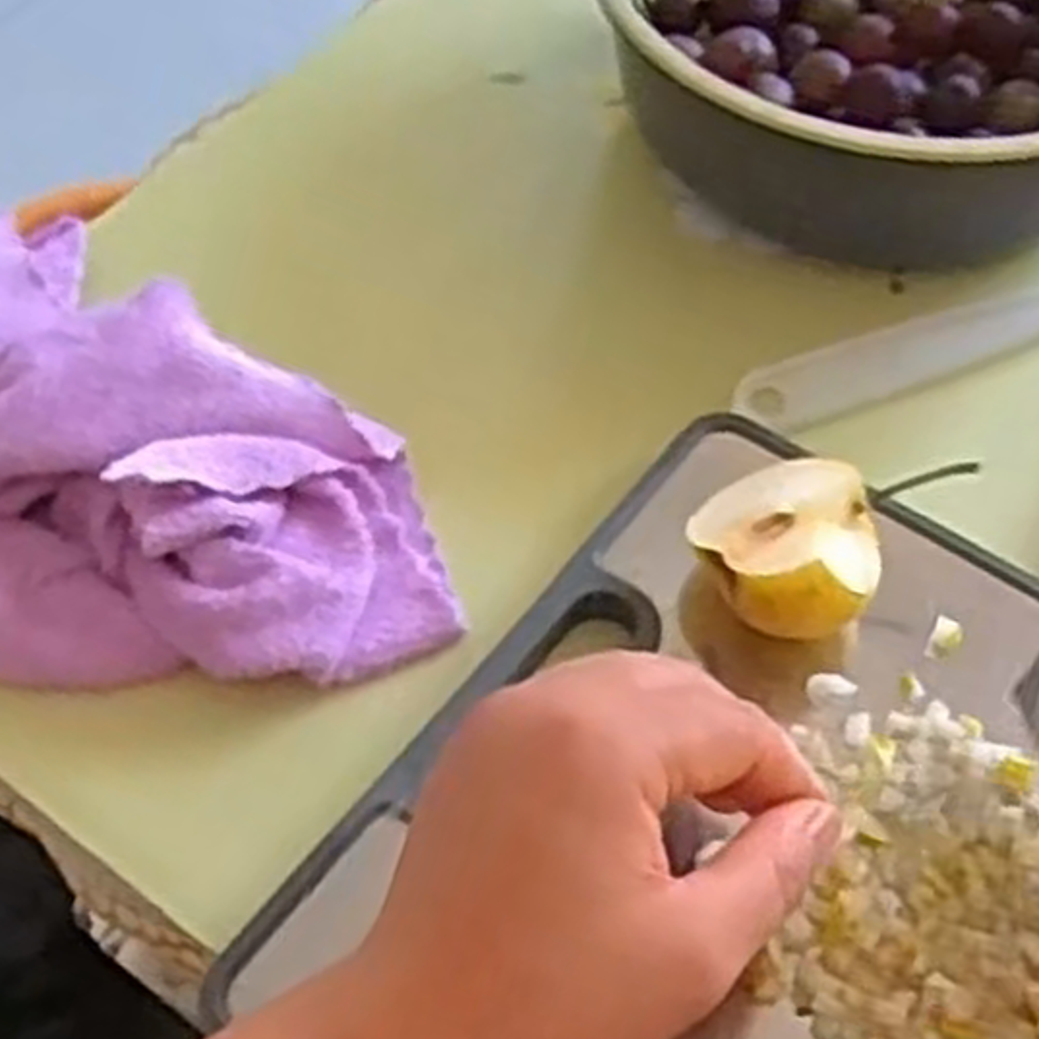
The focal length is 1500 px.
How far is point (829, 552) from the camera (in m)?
0.408
